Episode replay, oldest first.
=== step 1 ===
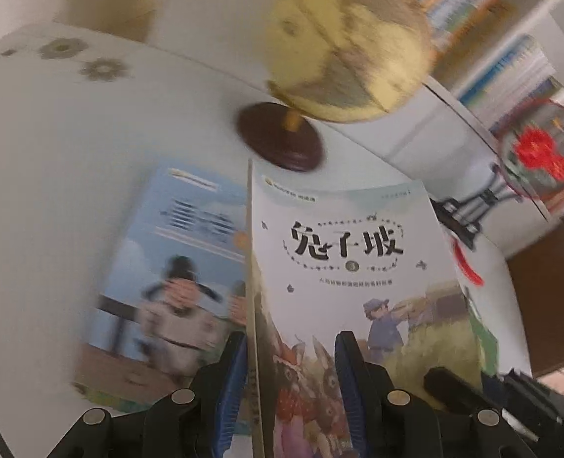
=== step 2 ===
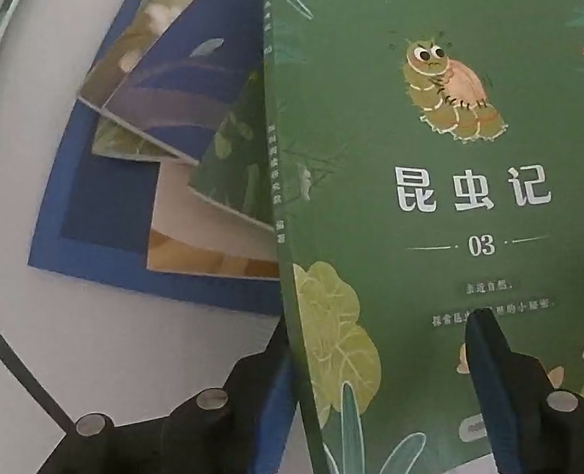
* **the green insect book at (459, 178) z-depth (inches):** 5.6
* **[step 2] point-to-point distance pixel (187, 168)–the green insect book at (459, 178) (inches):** 4.1
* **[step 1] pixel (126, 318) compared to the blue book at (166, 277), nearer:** pixel (126, 318)
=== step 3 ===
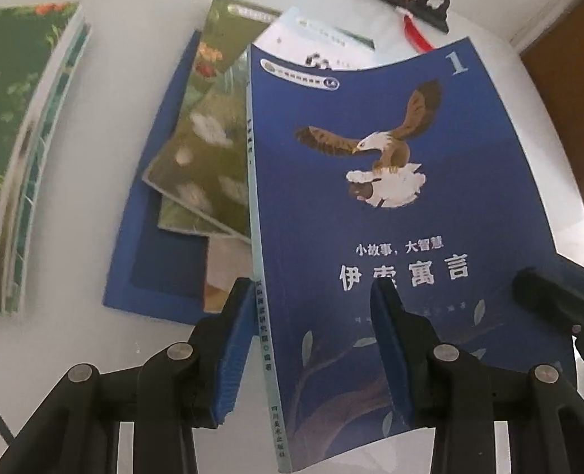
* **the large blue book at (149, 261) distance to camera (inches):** 7.1
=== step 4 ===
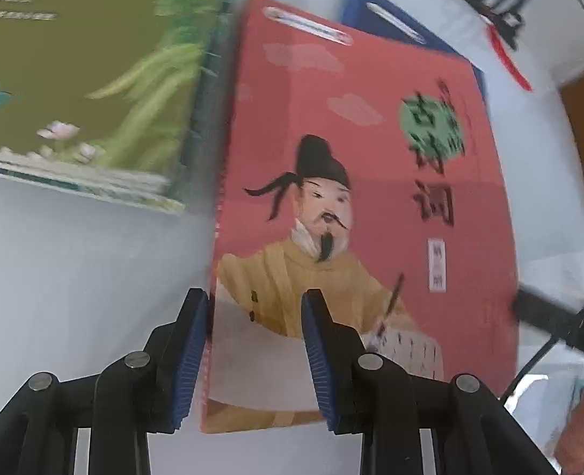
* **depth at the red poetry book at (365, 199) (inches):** 6.1
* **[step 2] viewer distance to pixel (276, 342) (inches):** 4.1
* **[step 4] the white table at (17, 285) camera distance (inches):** 3.7
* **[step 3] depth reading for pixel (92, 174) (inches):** 7.3
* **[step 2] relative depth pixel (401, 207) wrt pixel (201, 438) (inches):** 2.6
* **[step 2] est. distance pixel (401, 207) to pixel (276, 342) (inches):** 2.5
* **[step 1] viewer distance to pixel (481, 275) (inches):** 21.0
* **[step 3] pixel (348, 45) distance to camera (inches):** 10.8
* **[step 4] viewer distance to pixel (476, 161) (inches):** 7.8
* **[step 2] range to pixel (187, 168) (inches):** 6.5
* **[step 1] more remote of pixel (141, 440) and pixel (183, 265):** pixel (183, 265)
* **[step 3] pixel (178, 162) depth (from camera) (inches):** 7.3
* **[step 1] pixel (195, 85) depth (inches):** 15.8
